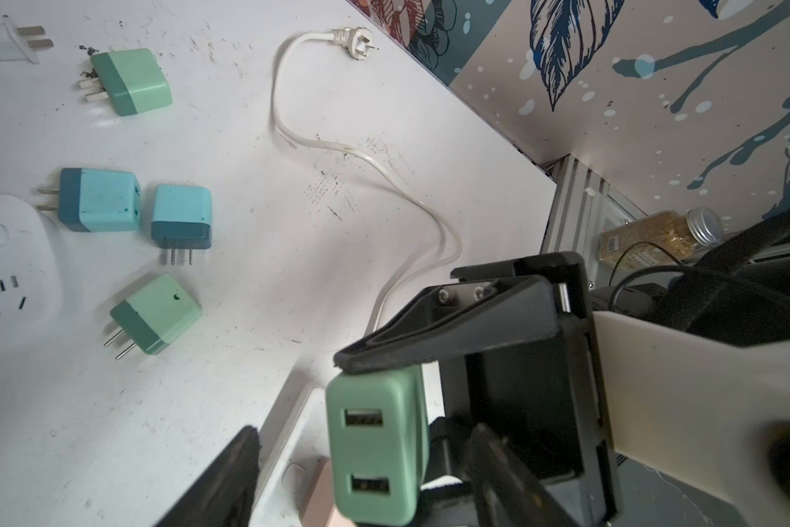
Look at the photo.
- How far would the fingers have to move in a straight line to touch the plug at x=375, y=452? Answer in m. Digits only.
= 0.006
